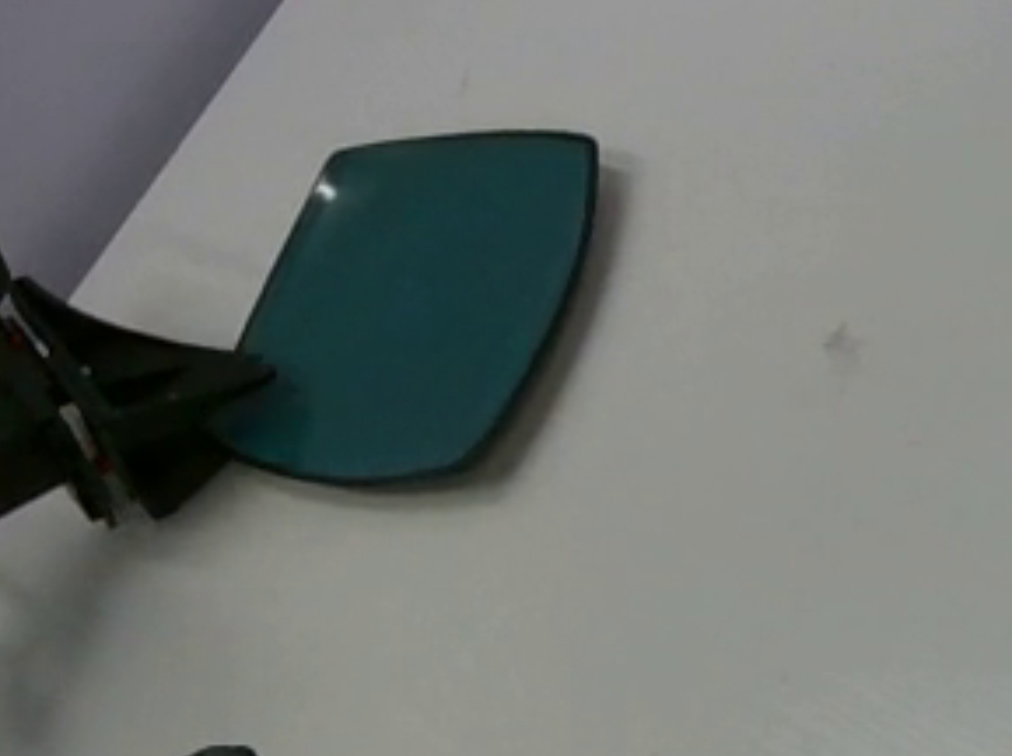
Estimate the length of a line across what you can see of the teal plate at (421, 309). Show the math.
Physical size ≈ 18.3 cm
Edges: (331, 481), (489, 133)
Size in the image = sqrt((489 - 331)^2 + (481 - 133)^2) = 382 px
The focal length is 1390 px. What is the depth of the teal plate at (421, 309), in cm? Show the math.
Depth = focal length * physical size / size in the image = 1390 * 18.3 / 382 = 66.6 cm
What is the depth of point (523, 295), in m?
0.591
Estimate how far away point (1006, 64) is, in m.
0.549
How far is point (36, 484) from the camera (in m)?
0.614
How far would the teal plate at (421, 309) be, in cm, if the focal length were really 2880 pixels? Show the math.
Depth = focal length * physical size / size in the image = 2880 * 18.3 / 382 = 138.0 cm
